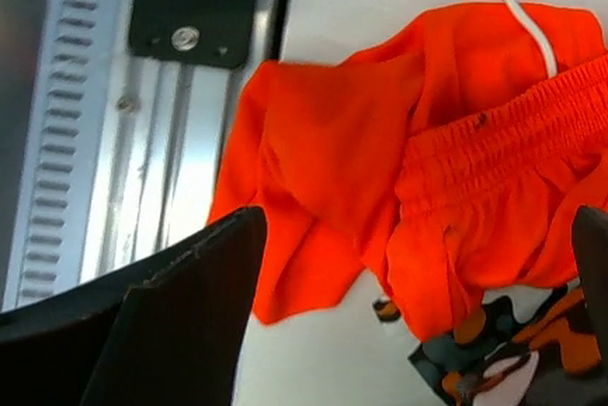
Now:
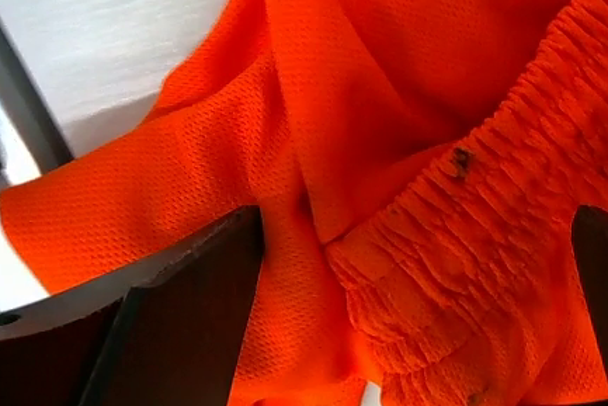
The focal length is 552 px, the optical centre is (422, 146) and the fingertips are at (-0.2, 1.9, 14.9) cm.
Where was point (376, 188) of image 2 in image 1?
[439, 122]
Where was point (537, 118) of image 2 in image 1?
[517, 120]
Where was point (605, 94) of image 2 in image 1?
[547, 126]
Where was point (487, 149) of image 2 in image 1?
[493, 121]
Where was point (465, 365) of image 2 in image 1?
[450, 213]
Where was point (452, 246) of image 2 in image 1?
[464, 157]
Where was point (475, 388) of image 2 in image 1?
[451, 224]
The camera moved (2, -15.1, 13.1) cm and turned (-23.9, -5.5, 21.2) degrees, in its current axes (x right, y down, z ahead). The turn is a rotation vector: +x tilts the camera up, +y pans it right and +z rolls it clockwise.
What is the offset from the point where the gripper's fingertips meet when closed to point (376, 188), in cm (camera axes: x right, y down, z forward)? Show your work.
Same point in image 1: (439, 122)
Lens distortion: small
Corrected for the turn = (439, 122) rotated by (23.9, 5.5, -21.2) degrees = (440, -139)
Shift in y = -139 − 188 = -327 px
Pixels from centre = -139 − 146 = -285 px
Depth = (focal length × move down − pixels from centre × move ahead) / shift = (552 × (-15.1) − (-285) × 13.1) / (-327) = (-8335.2 − (-3733.5)) / (-327) = -4601.7 / (-327) = 14.1 cm
Right of the camera = (x − centre x) × depth / focal length = (376 − 422) × 14.1 / 552 = -1.2 cm
Down from the camera = (y − centre y) × depth / focal length = (188 − 146) × 14.1 / 552 = 1.1 cm
From the fingertips = (right, down, depth) − fingertips = (-1.2, 1.1, 14.1) − (-0.2, 1.9, 14.9) = (-1.0, -0.8, -0.8) cm
Between the fingers? maybe
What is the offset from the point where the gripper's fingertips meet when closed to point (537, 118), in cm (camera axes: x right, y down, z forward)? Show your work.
Same point in image 1: (517, 120)
Lens distortion: small
Corrected for the turn = (517, 120) rotated by (23.9, 5.5, -21.2) degrees = (523, -179)
Shift in y = -179 − 118 = -297 px
Pixels from centre = -179 − 146 = -325 px
Depth = (focal length × move down − pixels from centre × move ahead) / shift = (552 × (-15.1) − (-325) × 13.1) / (-297) = (-8335.2 − (-4257.5)) / (-297) = -4077.7 / (-297) = 13.7 cm
Right of the camera = (x − centre x) × depth / focal length = (537 − 422) × 13.7 / 552 = 2.9 cm
Down from the camera = (y − centre y) × depth / focal length = (118 − 146) × 13.7 / 552 = -0.7 cm
From the fingertips = (right, down, depth) − fingertips = (2.9, -0.7, 13.7) − (-0.2, 1.9, 14.9) = (3.1, -2.6, -1.2) cm
Between the fingers? no
